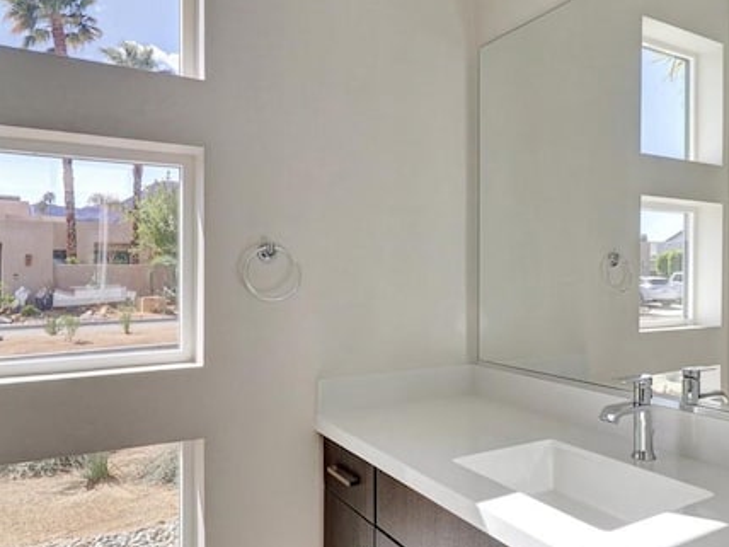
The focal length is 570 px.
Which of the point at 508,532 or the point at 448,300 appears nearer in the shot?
the point at 508,532

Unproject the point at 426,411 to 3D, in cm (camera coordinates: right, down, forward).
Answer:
(20, 43, 176)

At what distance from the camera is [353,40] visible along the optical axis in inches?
71.4

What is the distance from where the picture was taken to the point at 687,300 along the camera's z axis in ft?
4.46

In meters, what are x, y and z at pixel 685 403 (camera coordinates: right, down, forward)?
(0.77, 0.31, 1.31)

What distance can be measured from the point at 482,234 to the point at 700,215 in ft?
2.55

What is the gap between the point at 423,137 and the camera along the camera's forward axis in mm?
1933

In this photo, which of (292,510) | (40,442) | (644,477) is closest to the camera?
(644,477)

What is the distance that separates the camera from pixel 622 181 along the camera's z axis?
5.08 feet

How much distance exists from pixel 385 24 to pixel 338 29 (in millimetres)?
176

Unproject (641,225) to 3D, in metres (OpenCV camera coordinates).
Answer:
(0.75, -0.13, 1.50)

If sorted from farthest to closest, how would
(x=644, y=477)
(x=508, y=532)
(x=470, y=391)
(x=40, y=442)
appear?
(x=470, y=391)
(x=40, y=442)
(x=644, y=477)
(x=508, y=532)

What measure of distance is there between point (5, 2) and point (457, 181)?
134cm

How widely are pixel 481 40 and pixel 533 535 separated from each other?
169 centimetres

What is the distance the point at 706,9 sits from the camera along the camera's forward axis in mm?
1319

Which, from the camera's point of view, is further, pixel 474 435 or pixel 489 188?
pixel 489 188

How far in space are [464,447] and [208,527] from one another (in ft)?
2.44

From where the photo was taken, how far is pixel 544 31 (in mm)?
1768

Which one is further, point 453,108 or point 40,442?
point 453,108

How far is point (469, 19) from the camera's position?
2027 millimetres

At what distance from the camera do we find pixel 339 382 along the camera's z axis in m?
1.77

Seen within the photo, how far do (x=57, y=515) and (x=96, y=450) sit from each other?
8.5 inches

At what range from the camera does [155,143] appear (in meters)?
1.54
